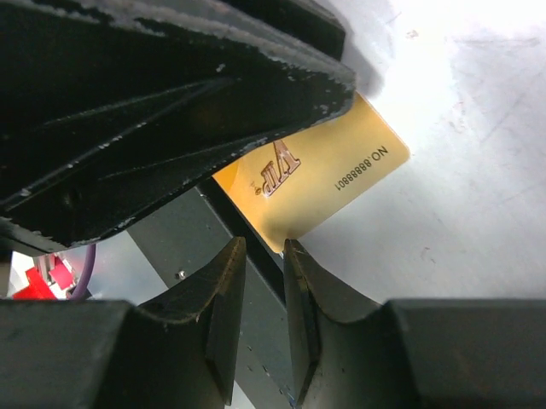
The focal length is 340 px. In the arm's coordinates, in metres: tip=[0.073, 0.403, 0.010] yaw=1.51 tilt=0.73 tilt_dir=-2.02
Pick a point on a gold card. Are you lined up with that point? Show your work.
Gold card: pixel (294, 181)
Going straight down, the gripper lands at: (279, 233)
Offset right in the image ≈ 0.007 m
Offset up in the image ≈ 0.031 m
Image right, in the arm's axes = (cos(yaw), sin(yaw)) = (cos(1.51), sin(1.51)) = (0.061, 0.998)
Image up, in the arm's axes = (-sin(yaw), cos(yaw)) = (-0.998, 0.061)
Move = offset right × image right + offset up × image up = 0.007 × (0.061, 0.998) + 0.031 × (-0.998, 0.061) = (-0.031, 0.009) m
New position = tip + move = (0.073, 0.403) + (-0.031, 0.009) = (0.042, 0.412) m
Length of the move = √((-0.031)² + 0.009²) = 0.032 m
Lined up (within 0.02 m)? 0.032 ≥ 0.02, so no
